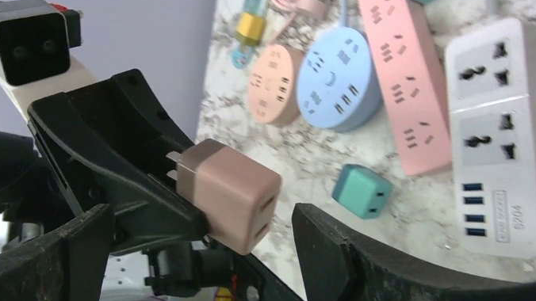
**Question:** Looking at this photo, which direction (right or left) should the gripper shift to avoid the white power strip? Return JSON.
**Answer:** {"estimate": "left"}

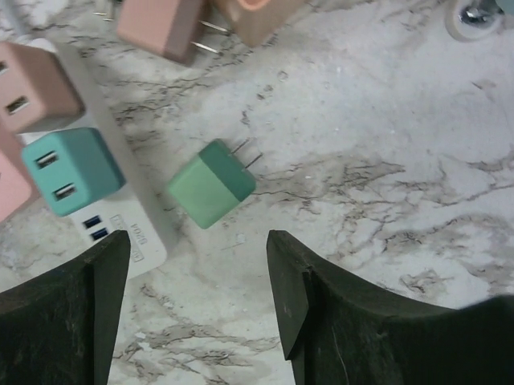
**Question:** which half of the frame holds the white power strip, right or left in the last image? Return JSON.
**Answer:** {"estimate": "left"}

